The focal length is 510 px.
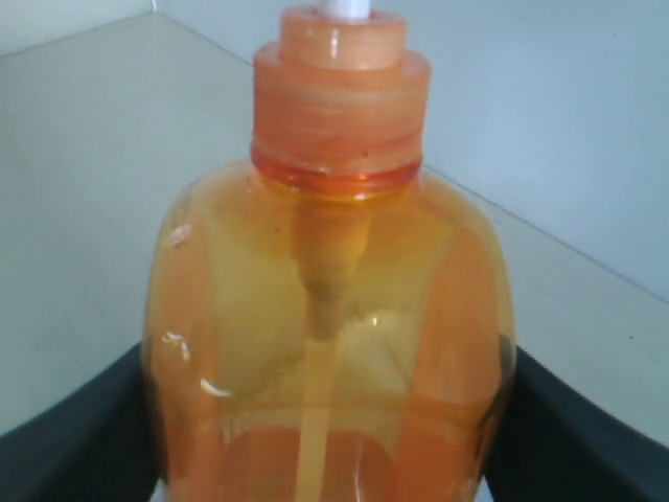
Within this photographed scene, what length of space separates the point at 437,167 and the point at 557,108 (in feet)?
0.442

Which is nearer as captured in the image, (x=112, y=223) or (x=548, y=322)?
(x=548, y=322)

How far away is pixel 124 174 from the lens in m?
0.486

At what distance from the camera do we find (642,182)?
1.189 feet

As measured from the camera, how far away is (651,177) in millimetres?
356

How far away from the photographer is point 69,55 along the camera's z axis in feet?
2.137

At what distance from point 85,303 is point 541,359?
32.5cm

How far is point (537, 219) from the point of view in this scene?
1.449ft

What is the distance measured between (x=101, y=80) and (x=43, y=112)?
85 millimetres

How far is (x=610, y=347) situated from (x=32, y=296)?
1.363 ft

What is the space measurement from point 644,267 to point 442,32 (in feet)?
0.783

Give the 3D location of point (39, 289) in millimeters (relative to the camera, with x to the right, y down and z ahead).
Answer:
(-217, 45, 383)

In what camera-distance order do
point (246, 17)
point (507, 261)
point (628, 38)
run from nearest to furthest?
1. point (628, 38)
2. point (507, 261)
3. point (246, 17)

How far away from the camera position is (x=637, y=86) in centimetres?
33.3

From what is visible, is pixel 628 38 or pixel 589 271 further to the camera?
pixel 589 271

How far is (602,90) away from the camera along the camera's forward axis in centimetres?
34.9

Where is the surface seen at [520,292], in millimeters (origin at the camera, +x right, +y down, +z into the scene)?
(144, 49, 399)

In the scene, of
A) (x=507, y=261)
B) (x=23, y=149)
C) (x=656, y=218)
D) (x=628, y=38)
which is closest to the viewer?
(x=628, y=38)

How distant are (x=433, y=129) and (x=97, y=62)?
0.433m

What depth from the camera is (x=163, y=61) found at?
0.653 m

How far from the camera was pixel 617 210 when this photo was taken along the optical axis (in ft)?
1.267

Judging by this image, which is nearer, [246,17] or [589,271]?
[589,271]

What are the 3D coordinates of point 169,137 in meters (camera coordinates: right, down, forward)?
(-0.168, -0.094, 0.533)
